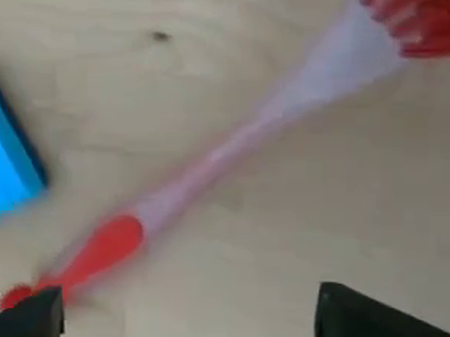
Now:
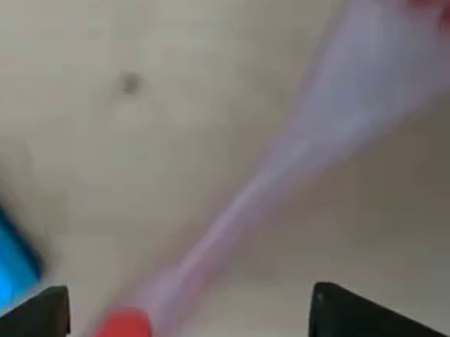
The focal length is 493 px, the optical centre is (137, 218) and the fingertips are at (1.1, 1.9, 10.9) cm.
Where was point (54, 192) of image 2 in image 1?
[71, 116]
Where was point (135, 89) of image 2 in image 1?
[161, 39]
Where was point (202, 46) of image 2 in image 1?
[225, 14]
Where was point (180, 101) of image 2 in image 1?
[197, 54]
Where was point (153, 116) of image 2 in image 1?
[172, 63]
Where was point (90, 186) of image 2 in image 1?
[107, 114]
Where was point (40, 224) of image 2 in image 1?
[51, 142]
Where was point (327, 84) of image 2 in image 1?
[314, 60]
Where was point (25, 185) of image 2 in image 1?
[45, 107]
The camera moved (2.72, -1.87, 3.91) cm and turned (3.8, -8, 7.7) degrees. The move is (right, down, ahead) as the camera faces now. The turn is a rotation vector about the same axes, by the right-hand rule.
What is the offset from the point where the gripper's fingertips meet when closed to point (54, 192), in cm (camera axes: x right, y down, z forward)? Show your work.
In image 1: (71, 116)
Lens distortion: small
Without the rotation = (71, 116) rotated by (-3.8, 8, -7.7) degrees = (130, 155)
Shift in x = 130 - 54 = 76 px
Pixels from centre = 130 - 137 = -7 px
Depth = (focal length * move right - pixels from centre * move ahead) / shift = (493 * 2.72 - (-7) * 3.91) / 76 = (1340.96 - (-27.37)) / 76 = 1368.33 / 76 = 18.0 cm
Right of the camera = (x - centre x) * depth / focal length = (54 - 137) * 18.0 / 493 = -3.0 cm
Down from the camera = (y - centre y) * depth / focal length = (192 - 218) * 18.0 / 493 = -0.9 cm
Offset = (right, down, depth) - fingertips = (-3.0, -0.9, 18.0) - (1.1, 1.9, 10.9) = (-4.1, -2.8, 7.1) cm
Between the fingers? no
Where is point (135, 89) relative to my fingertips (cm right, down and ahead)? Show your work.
In image 1: (161, 39)
Lens distortion: small
Without the rotation = (161, 39) rotated by (-3.8, 8, -7.7) degrees = (207, 67)
Shift in x = 207 - 135 = 72 px
Pixels from centre = 207 - 137 = 70 px
Depth = (focal length * move right - pixels from centre * move ahead) / shift = (493 * 2.72 - 70 * 3.91) / 72 = (1340.96 - 273.7) / 72 = 1067.26 / 72 = 14.8 cm
Right of the camera = (x - centre x) * depth / focal length = (135 - 137) * 14.8 / 493 = -0.1 cm
Down from the camera = (y - centre y) * depth / focal length = (89 - 218) * 14.8 / 493 = -3.9 cm
Offset = (right, down, depth) - fingertips = (-0.1, -3.9, 14.8) - (1.1, 1.9, 10.9) = (-1.2, -5.8, 3.9) cm
Between the fingers? no
